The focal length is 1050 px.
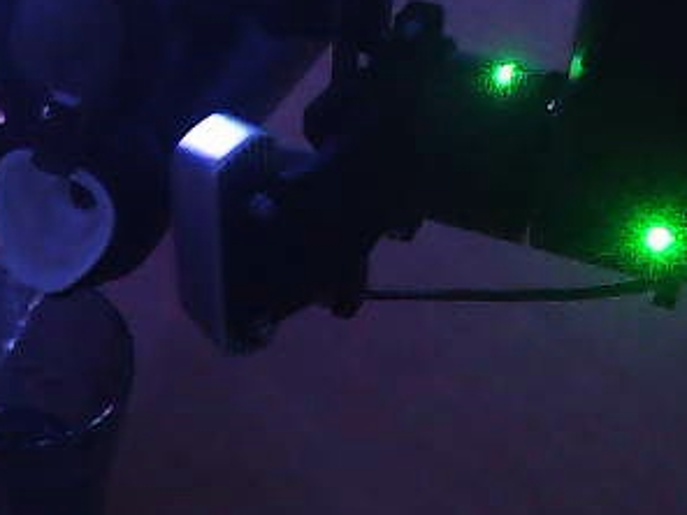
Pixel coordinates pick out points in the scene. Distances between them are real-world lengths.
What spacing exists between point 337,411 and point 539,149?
7.64 inches

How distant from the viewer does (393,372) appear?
50.4 cm

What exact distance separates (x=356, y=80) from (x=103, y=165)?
0.282 ft

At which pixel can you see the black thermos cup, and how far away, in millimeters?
[228,38], 343 millimeters

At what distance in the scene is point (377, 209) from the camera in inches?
13.26

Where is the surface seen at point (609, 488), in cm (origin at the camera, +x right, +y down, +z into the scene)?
(11.7, 10.3, 49.0)

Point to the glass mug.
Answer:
(10,432)

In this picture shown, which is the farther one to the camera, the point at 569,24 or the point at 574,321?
the point at 569,24

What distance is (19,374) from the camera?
367 mm

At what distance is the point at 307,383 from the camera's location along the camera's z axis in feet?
1.588

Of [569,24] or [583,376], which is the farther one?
[569,24]

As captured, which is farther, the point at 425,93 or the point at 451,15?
the point at 451,15

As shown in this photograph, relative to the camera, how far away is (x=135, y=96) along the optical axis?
30.9cm

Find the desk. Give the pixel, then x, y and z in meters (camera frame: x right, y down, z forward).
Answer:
(425, 481), at (0.035, 0.097, 0.465)

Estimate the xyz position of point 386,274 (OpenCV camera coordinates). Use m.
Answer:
(0.022, 0.009, 0.550)

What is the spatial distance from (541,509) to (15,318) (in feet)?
0.806

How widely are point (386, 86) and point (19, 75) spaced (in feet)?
0.370

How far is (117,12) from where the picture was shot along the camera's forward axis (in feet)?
0.990

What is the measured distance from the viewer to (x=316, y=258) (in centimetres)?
33.1

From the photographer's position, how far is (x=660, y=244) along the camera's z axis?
32.4 centimetres
